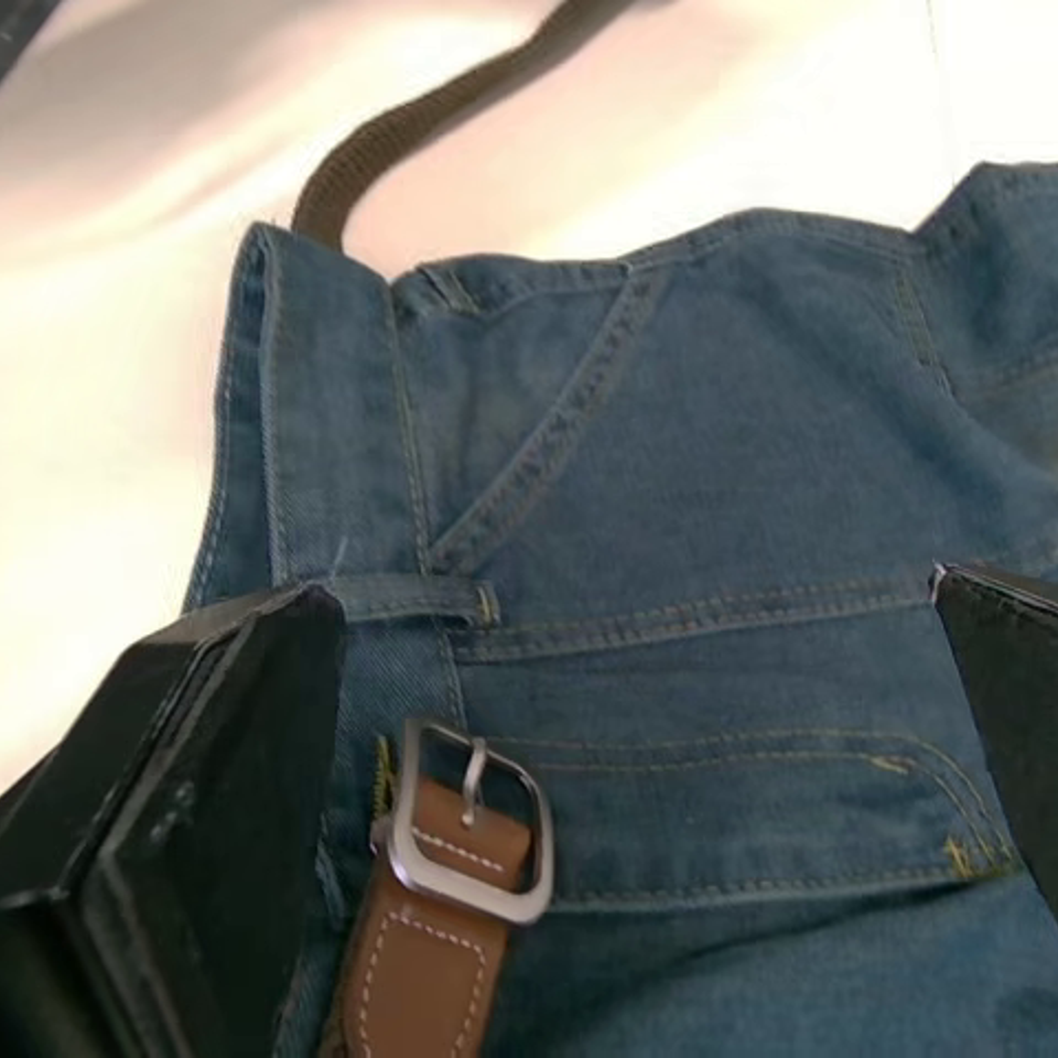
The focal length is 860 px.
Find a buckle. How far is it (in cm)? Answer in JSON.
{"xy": [417, 871], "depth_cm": 15.7}
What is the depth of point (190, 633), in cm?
7.5
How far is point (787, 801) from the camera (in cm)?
19.4
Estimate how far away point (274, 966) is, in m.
0.071
